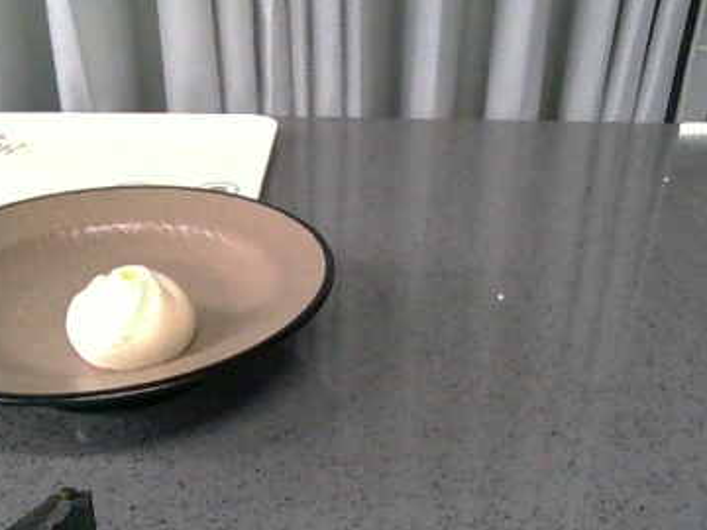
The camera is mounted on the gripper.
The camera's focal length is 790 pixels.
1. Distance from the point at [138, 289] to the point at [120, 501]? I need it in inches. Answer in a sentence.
The point at [138, 289] lies at a distance from the point at [120, 501] of about 3.7 in.
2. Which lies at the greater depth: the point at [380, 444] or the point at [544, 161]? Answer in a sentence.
Between the point at [380, 444] and the point at [544, 161], the more distant from the lens is the point at [544, 161].
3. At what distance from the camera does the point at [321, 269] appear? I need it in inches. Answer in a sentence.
The distance from the camera to the point at [321, 269] is 15.4 in.
